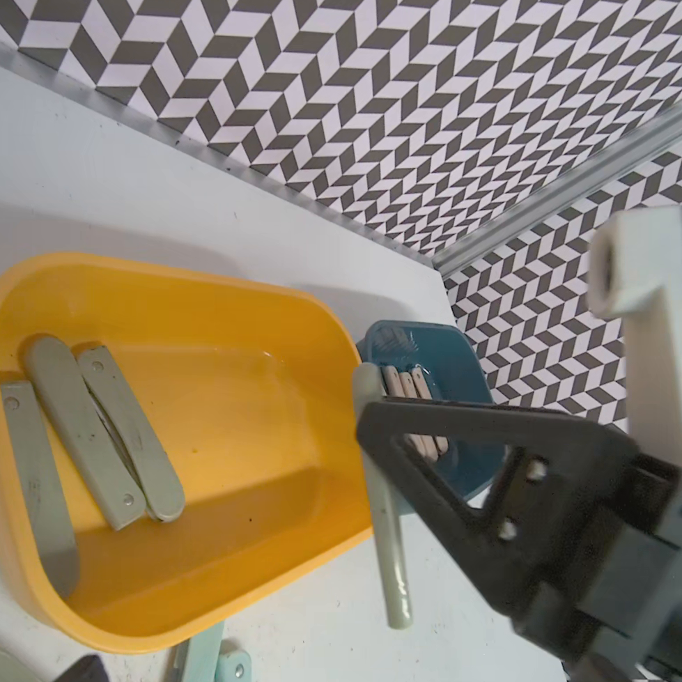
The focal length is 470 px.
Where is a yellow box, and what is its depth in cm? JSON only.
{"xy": [236, 357], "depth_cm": 36.7}
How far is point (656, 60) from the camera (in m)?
0.501
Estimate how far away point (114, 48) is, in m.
0.336
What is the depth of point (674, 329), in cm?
14.9
